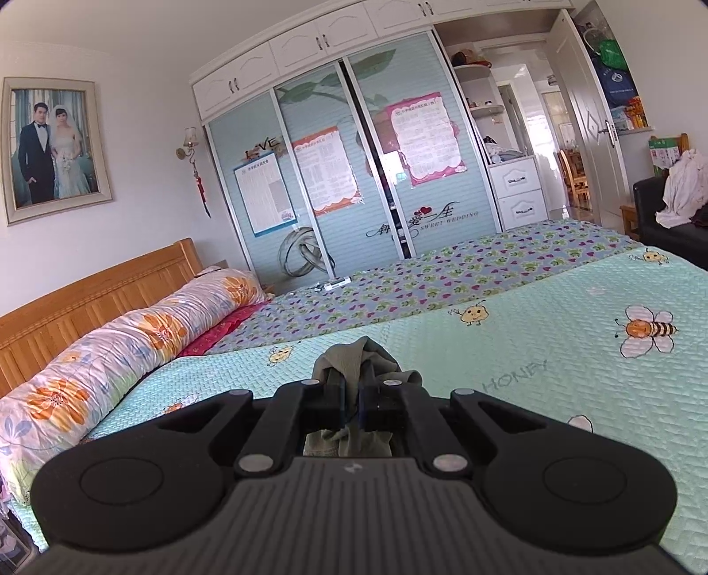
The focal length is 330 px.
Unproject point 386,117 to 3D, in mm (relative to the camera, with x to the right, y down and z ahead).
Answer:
(233, -1255, 2185)

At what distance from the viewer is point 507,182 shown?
7.029ft

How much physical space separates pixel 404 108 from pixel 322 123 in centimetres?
63.2

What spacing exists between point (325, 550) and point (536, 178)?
258.1cm

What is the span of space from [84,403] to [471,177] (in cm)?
251.0

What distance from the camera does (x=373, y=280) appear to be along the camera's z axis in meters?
1.482

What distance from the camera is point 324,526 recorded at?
0.133 feet

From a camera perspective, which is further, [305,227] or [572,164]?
[572,164]

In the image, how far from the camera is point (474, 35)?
2082 millimetres

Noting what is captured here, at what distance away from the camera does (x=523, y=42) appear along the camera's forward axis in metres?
2.127

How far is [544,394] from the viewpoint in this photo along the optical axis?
1.432 feet

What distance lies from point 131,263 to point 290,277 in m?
1.441

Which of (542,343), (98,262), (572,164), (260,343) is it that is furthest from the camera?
(572,164)

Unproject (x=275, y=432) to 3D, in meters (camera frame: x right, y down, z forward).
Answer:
(-0.018, 0.032, 0.068)

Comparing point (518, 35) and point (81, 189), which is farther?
point (518, 35)

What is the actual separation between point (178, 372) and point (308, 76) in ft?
7.546

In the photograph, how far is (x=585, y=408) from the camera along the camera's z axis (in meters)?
0.369

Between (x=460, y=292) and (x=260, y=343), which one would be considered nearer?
(x=460, y=292)

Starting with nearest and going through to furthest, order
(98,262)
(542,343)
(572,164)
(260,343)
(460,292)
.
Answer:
(542,343), (460,292), (260,343), (98,262), (572,164)

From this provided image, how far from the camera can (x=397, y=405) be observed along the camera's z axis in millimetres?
92

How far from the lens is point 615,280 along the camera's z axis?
64.4 cm

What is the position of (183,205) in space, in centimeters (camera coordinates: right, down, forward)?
(-124.8, -61.0, 212.0)

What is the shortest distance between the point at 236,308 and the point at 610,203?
295.4 centimetres
